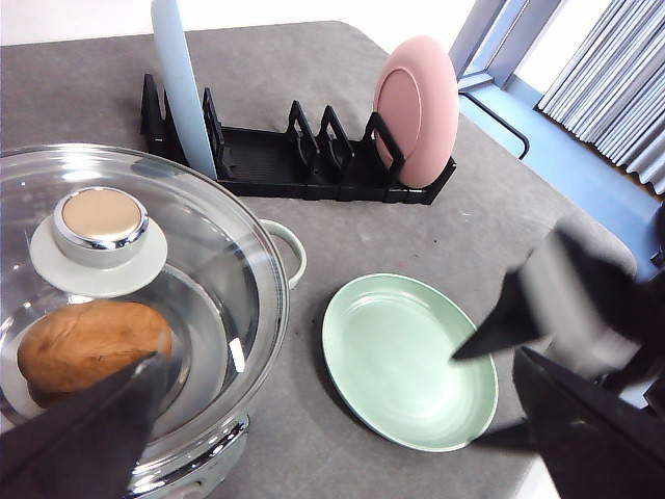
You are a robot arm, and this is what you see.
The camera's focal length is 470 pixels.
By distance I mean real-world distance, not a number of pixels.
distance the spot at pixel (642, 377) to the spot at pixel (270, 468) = 291 millimetres
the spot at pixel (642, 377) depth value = 233 millimetres
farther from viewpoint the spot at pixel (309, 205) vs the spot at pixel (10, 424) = the spot at pixel (309, 205)
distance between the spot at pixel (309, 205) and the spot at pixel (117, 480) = 555 millimetres
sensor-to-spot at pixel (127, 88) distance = 654 millimetres
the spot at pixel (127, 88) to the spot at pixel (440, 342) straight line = 537 millimetres
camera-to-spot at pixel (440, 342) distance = 557 millimetres
